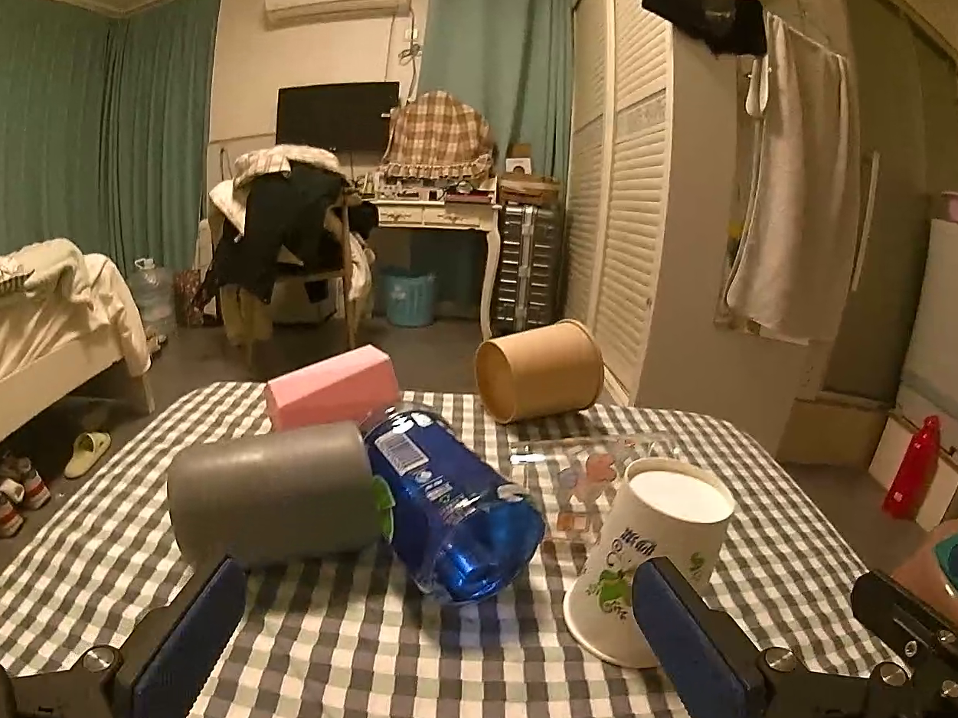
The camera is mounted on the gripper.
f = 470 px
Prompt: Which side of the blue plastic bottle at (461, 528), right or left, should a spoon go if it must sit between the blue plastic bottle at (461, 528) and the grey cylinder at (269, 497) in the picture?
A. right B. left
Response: B

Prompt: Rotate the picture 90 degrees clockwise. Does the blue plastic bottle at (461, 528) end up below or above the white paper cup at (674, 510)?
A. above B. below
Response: A

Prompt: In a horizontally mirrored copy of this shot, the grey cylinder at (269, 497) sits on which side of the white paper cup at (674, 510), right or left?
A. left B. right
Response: B

